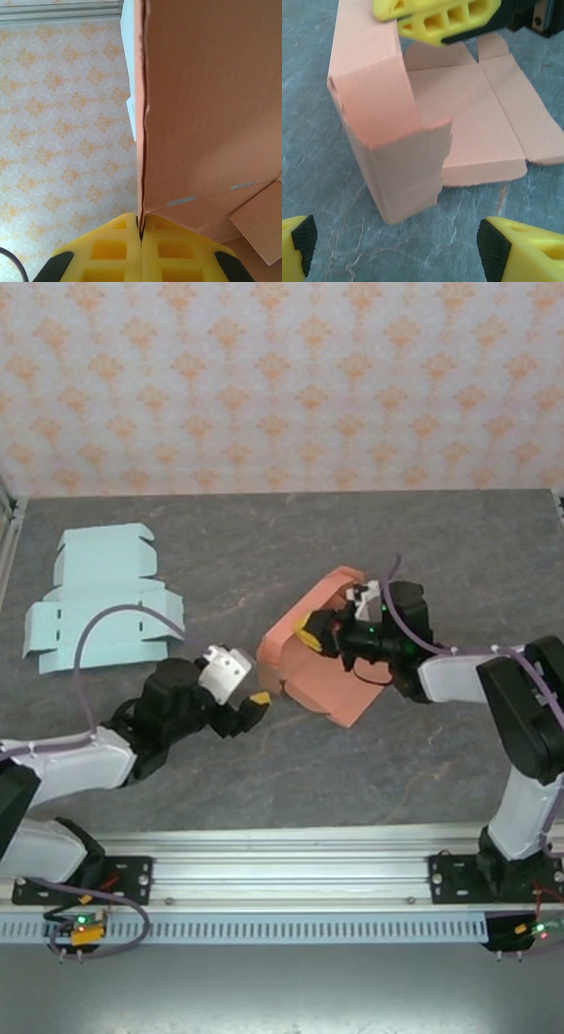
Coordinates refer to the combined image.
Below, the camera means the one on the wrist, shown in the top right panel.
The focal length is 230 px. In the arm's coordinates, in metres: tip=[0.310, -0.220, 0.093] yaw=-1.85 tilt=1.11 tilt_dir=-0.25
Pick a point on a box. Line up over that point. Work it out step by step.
Box: pixel (385, 117)
Going straight down, the gripper lands at: (404, 265)
Offset right in the image ≈ -0.005 m
Offset up in the image ≈ 0.047 m
Image right, in the arm's axes = (cos(yaw), sin(yaw)) = (cos(-1.85), sin(-1.85)) = (-0.276, -0.961)
Image up, in the arm's axes = (-sin(yaw), cos(yaw)) = (0.961, -0.276)
Move = offset right * image right + offset up * image up = -0.005 * (-0.276, -0.961) + 0.047 * (0.961, -0.276) = (0.047, -0.008) m
Target = tip + move = (0.310, -0.220) + (0.047, -0.008) = (0.357, -0.228) m
Distance to move = sqrt(0.047^2 + (-0.008)^2) = 0.048 m
Lined up to begin with (within 0.02 m)? 0.048 >= 0.02, so no
